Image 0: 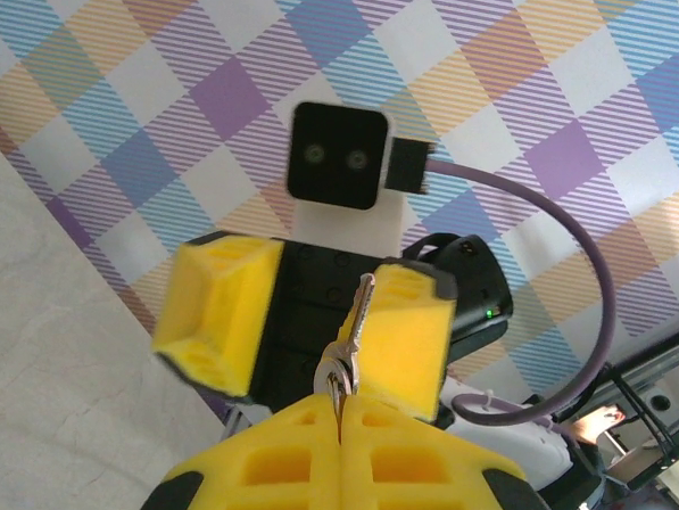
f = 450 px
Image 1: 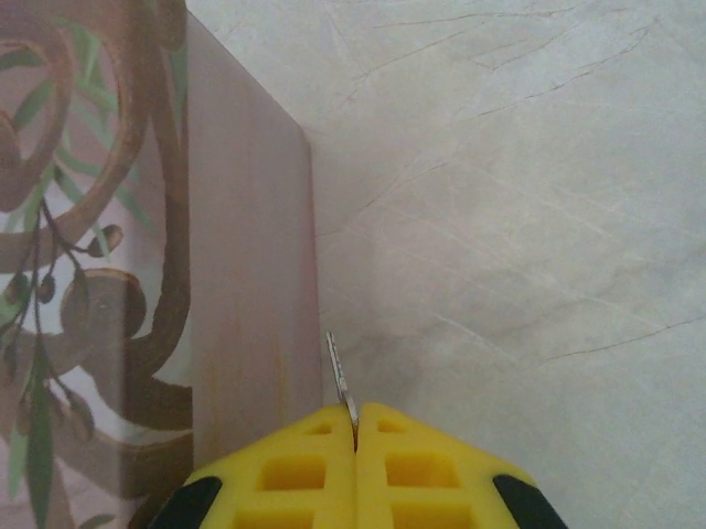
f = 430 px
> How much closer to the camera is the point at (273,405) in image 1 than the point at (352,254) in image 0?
8.3 cm.
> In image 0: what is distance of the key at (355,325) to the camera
10.2 cm.
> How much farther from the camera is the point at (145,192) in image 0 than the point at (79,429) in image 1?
61.7 cm.
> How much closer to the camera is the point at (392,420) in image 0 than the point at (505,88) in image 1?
5.4 cm.
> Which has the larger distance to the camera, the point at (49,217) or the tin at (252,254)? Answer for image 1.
The tin at (252,254).
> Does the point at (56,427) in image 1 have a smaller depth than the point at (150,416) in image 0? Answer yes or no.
Yes.
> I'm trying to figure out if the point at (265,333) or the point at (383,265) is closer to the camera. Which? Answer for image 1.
The point at (265,333).
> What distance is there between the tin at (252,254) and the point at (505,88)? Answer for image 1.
9.4 cm.
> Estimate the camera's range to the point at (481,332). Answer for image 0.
25.7 cm.
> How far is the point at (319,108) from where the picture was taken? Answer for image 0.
18.1 cm.
